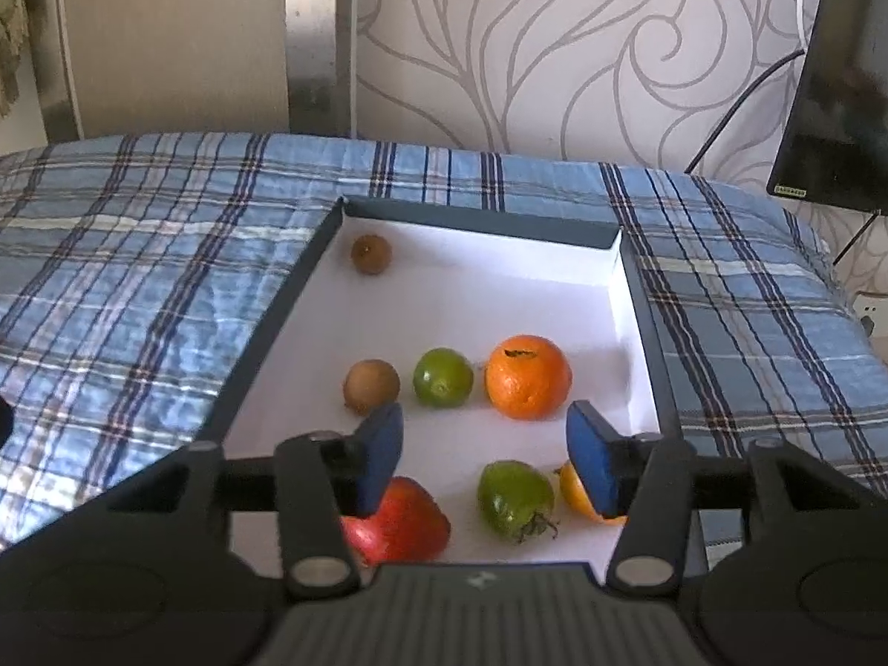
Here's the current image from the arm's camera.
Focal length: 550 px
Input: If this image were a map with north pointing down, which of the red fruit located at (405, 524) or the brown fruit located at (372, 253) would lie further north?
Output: the red fruit
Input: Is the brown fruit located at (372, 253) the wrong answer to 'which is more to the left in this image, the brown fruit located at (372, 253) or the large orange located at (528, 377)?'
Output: no
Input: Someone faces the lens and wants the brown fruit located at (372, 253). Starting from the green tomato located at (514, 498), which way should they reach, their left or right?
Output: right
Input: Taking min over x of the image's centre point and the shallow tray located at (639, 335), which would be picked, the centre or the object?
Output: the centre
